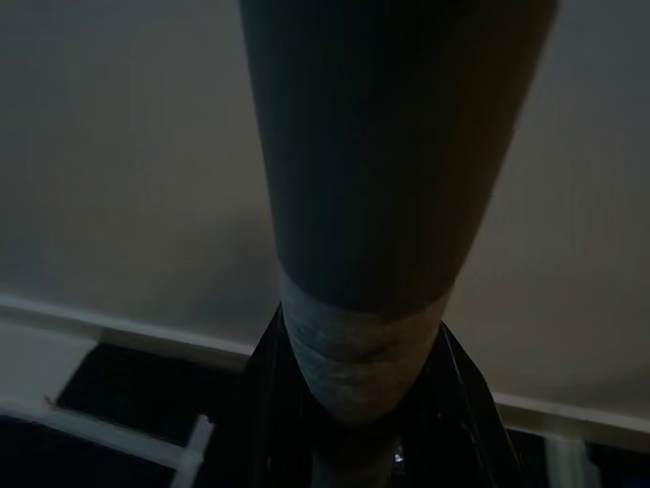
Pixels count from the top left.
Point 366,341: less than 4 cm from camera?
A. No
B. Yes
A
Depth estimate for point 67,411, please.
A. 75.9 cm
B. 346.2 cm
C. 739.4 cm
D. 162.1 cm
A
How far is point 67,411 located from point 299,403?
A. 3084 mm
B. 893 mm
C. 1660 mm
B
